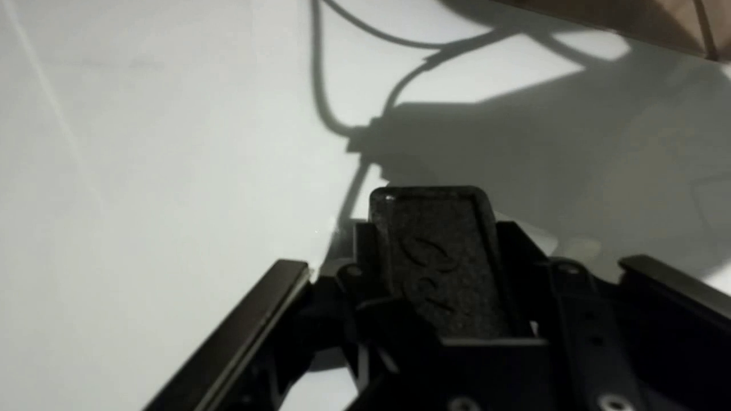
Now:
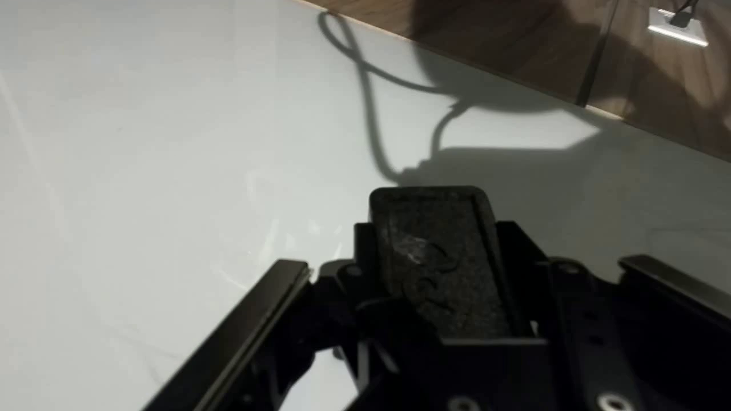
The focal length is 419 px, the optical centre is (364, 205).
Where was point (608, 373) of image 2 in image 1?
on the gripper
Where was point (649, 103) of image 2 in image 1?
out of view
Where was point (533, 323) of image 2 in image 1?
on the gripper
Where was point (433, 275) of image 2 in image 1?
moved
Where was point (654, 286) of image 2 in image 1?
on the gripper
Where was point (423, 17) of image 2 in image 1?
out of view
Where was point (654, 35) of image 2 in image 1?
out of view
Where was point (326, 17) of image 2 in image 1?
out of view
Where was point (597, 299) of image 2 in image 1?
on the gripper
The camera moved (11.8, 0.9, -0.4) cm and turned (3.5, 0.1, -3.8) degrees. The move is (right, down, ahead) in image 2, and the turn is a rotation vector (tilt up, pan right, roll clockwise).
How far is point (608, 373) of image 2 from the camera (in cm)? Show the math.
Same point in image 1: it moves with the camera, so can't triangulate
Depth ≈ 7.7 cm
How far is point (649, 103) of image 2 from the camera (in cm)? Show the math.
Same point in image 1: out of view, so can't triangulate
Depth ≈ 43.4 cm
